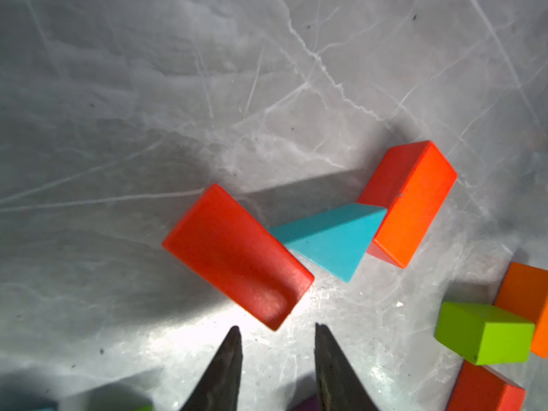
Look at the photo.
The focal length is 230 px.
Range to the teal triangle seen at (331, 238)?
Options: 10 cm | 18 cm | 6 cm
10 cm
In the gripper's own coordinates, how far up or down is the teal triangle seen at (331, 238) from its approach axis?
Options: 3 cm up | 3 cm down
3 cm up
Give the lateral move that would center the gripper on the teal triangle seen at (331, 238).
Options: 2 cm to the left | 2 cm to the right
2 cm to the right
